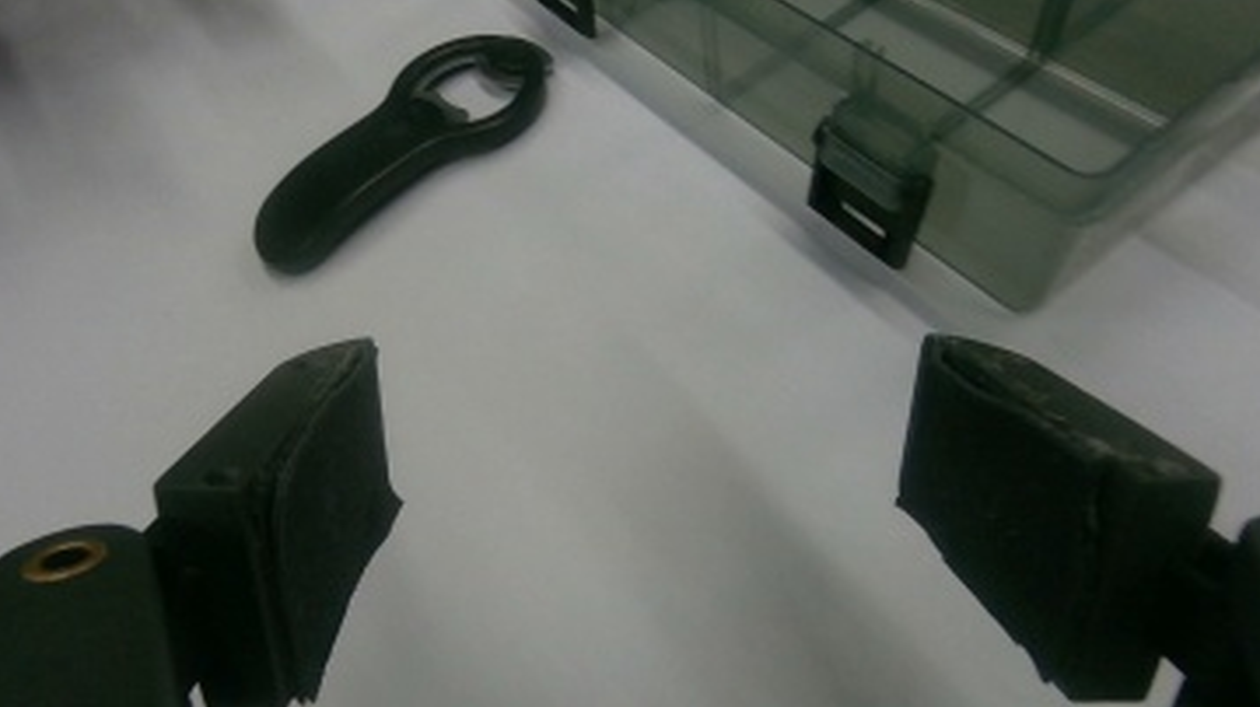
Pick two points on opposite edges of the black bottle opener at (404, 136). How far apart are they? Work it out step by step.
True size ~ 9.6 cm
Edge pixels: (258, 230), (541, 50)
Size in pixels = sqrt((541 - 258)**2 + (230 - 50)**2) = 335 px
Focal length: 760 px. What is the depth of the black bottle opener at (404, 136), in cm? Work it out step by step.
Distance = focal length * true size / size in pixels = 760 * 9.6 / 335 = 21.8 cm
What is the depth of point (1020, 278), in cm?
14.9
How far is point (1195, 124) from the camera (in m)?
0.127
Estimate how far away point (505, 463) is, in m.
0.164
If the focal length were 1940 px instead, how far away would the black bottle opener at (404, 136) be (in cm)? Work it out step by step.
Distance = focal length * true size / size in pixels = 1940 * 9.6 / 335 = 55.6 cm
